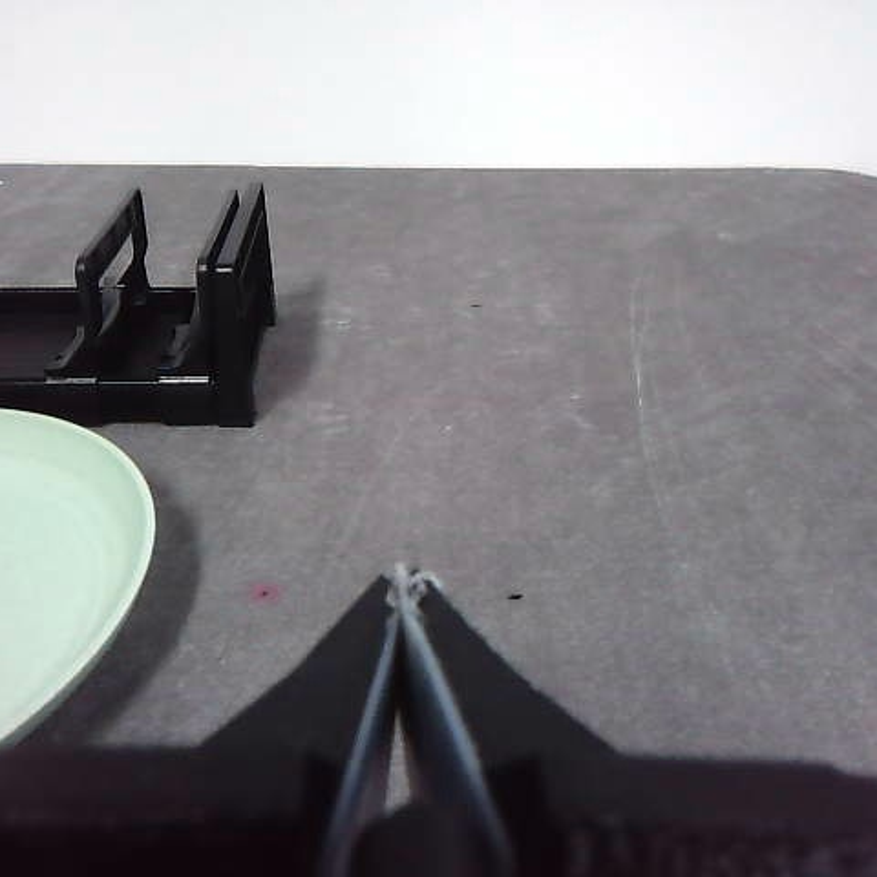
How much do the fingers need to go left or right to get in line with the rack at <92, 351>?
Left: 15.1 centimeters.

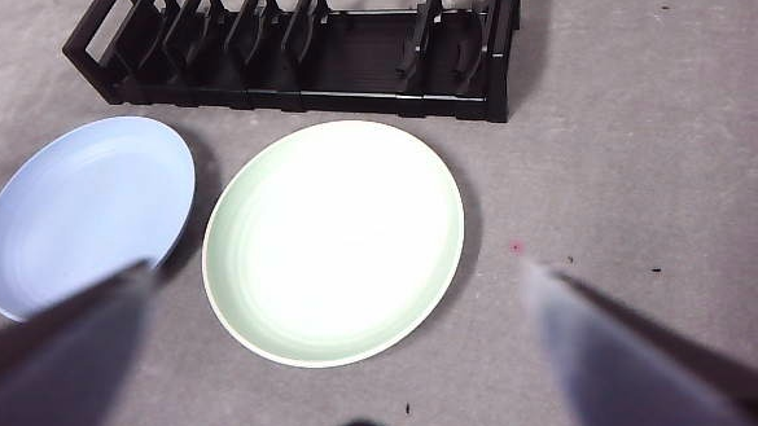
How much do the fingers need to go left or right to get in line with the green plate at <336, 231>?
Left: 1.4 centimeters.

